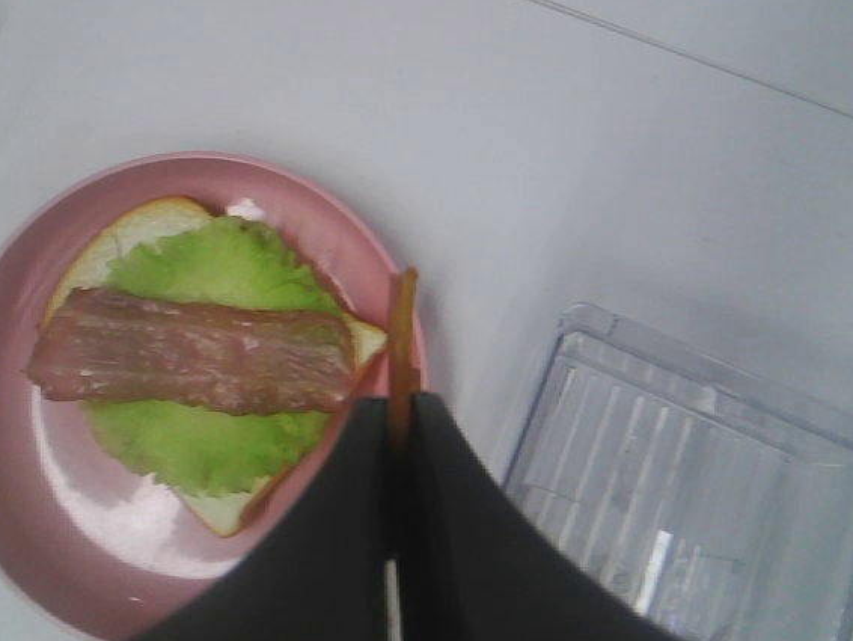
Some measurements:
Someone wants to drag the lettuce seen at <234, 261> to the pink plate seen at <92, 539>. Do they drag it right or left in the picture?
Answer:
left
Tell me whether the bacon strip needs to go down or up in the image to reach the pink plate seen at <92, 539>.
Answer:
down
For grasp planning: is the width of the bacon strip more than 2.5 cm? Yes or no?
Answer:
yes
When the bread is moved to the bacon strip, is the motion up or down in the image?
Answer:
down
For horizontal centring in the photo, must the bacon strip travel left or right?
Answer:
right
